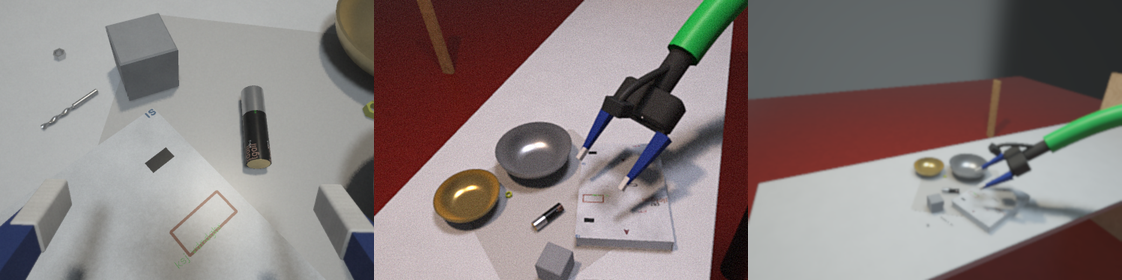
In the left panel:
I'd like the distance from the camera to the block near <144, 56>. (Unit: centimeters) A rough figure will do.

21

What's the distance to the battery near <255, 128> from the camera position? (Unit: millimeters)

216

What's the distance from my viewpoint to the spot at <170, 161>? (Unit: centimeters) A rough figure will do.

19

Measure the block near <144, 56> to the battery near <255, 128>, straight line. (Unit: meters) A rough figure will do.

0.10

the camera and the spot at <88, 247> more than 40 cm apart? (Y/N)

N

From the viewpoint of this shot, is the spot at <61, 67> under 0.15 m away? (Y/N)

N

